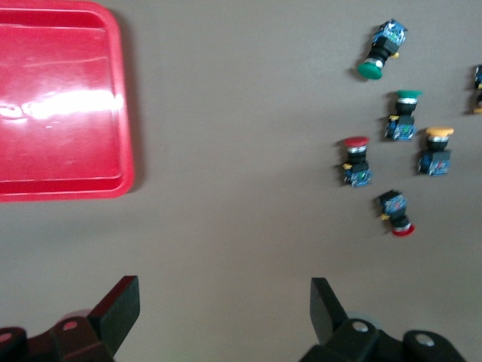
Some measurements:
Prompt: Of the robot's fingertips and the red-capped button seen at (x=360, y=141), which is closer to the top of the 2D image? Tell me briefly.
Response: The red-capped button seen at (x=360, y=141) is nearer the top of the 2D image than the robot's fingertips.

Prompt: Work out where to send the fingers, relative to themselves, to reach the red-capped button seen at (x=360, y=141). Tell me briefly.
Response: I'd say 19.5 centimeters right, 10.3 centimeters up and 30.7 centimeters forward.

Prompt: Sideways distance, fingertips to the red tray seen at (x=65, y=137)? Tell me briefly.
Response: Roughly 25.5 centimeters left.

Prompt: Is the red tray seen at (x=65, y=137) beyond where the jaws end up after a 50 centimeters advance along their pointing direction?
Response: No

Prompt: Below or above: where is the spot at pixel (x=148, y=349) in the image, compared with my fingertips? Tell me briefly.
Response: In the image, the spot at pixel (x=148, y=349) is below the fingertips.

